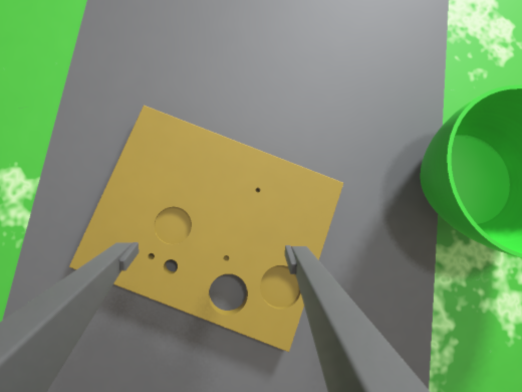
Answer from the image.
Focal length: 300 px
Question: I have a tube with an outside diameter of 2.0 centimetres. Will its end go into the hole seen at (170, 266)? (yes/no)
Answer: No.

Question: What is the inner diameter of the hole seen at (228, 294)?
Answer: 3.2 centimetres.

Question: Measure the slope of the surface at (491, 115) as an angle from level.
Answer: 68 degrees.

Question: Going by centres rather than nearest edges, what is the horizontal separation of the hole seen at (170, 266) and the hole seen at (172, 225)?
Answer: 3.3 centimetres.

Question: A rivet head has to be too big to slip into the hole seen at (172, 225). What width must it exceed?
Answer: 3.1 centimetres.

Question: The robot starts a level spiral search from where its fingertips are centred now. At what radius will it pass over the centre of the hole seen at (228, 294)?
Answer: 5.1 centimetres.

